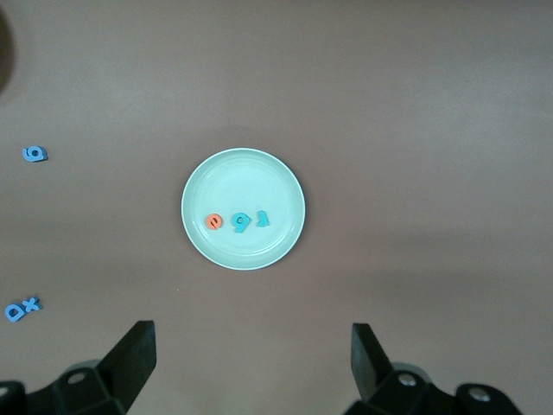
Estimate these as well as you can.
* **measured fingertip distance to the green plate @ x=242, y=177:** 40 cm
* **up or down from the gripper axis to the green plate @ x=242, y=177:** up
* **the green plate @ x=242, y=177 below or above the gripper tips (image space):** above
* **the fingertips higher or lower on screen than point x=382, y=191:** lower
